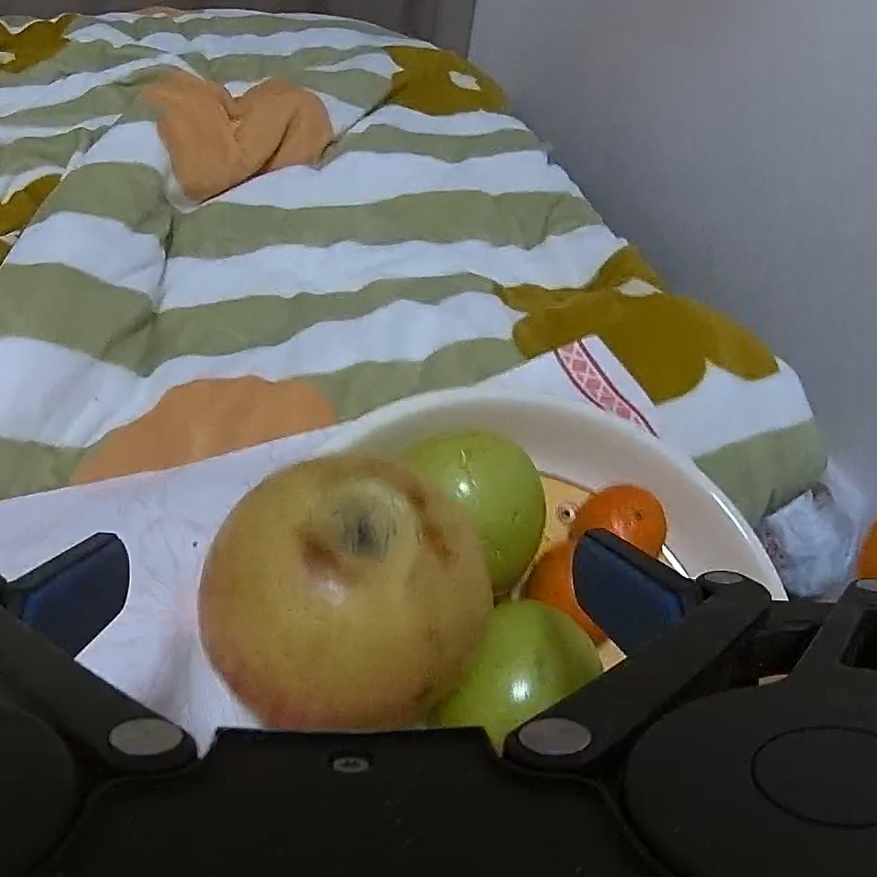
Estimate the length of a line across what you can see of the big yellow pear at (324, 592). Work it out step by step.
Actual size ~ 6.9 cm
Edge pixels: (199, 592), (491, 592)
Size in the image = 491 - 199 = 292 px
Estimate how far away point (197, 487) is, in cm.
26.7
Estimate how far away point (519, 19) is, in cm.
104.5
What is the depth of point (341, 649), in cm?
13.9
